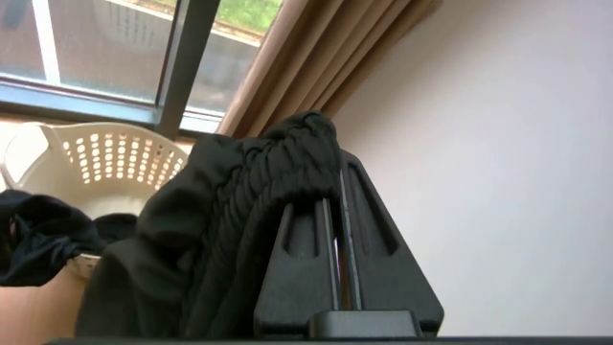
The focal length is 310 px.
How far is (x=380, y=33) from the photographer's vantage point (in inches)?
32.41

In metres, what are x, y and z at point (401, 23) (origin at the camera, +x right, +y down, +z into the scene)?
(0.262, -0.406, 0.828)

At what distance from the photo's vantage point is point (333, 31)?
792 millimetres

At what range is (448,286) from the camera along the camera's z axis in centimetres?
62.4

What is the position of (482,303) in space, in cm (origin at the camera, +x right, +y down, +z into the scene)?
(32.9, 23.9, 56.7)

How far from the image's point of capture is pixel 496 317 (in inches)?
21.43

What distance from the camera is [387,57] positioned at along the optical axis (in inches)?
34.69

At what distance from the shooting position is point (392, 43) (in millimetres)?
863

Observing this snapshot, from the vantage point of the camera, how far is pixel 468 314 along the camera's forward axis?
0.58 meters

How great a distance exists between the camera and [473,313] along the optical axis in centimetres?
57.7

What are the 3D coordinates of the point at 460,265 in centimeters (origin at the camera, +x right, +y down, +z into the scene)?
(30.9, 18.3, 61.0)

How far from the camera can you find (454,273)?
0.62 m
